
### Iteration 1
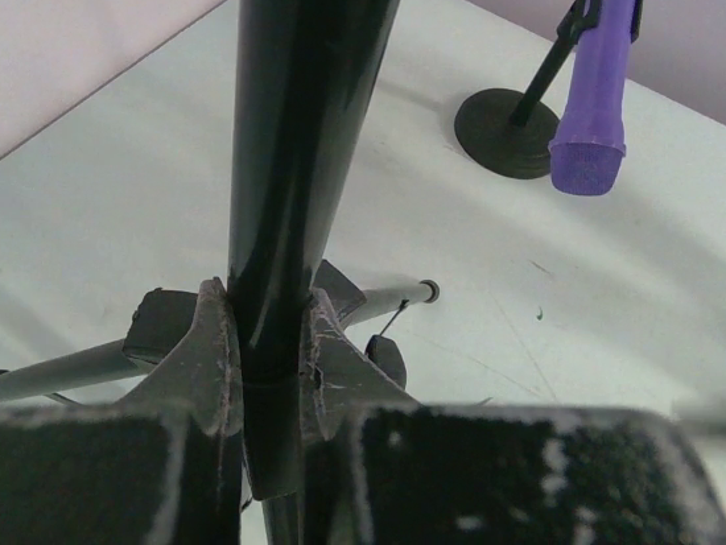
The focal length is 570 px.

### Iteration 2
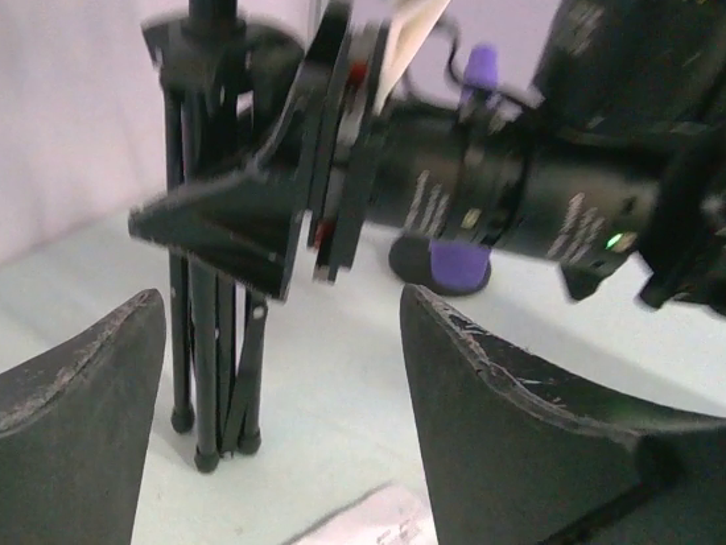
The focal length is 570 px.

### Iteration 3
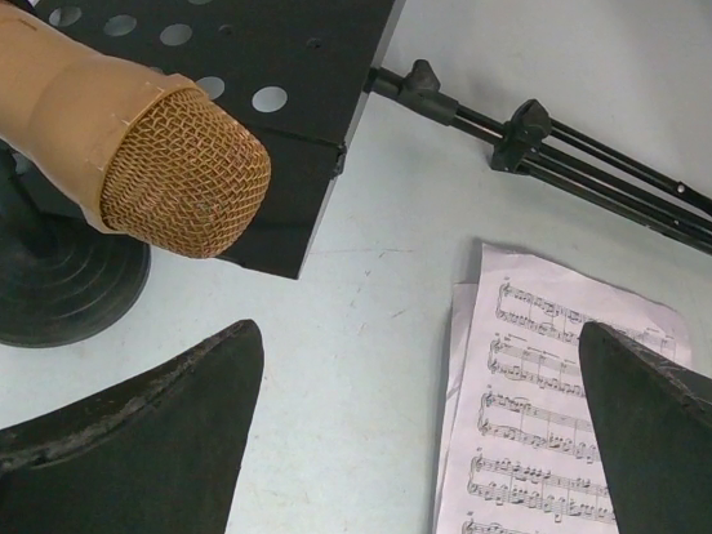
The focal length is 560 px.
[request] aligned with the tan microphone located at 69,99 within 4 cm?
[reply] nope
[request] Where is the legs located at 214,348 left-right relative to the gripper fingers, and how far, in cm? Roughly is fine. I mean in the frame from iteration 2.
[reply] left by 4

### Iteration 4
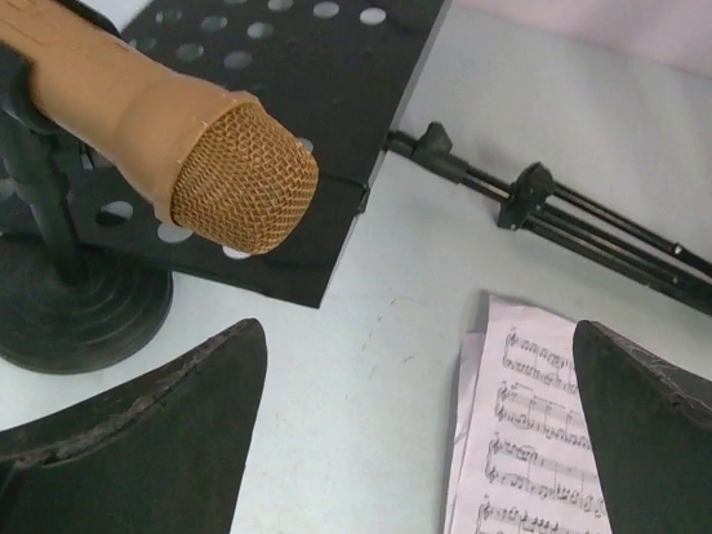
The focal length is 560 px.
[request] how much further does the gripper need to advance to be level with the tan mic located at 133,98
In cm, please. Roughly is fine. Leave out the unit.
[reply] 6
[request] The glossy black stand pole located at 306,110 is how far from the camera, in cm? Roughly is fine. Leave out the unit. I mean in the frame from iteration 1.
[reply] 7
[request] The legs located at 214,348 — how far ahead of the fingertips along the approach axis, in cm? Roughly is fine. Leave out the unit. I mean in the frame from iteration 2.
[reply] 8
